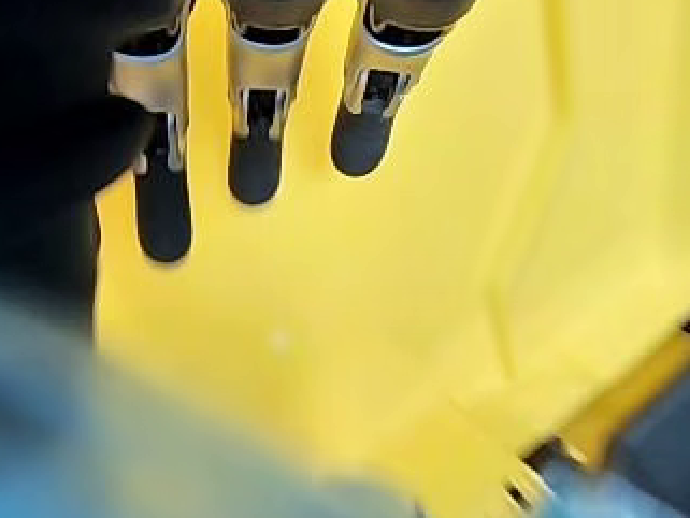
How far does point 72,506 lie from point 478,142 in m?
0.158

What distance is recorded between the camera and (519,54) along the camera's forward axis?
20.6cm

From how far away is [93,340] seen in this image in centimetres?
9.1

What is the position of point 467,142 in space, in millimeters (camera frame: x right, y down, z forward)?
(38, -37, 213)

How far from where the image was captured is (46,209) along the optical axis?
0.059 metres

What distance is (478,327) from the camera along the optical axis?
254 millimetres

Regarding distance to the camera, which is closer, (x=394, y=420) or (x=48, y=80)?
(x=48, y=80)

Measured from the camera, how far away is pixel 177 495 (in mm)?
184

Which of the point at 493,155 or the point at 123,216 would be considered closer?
the point at 123,216

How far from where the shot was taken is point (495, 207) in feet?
0.751

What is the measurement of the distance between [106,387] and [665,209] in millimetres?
224

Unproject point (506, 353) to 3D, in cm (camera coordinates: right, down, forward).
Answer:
(6.0, 3.6, 27.0)

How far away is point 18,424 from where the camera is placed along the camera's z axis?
94 millimetres

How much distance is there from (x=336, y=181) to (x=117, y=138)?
140 millimetres

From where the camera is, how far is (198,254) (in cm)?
18.1

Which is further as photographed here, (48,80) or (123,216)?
(123,216)

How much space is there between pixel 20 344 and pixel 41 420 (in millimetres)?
22

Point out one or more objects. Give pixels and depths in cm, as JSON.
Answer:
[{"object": "lid", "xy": [587, 162], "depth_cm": 24.0}]
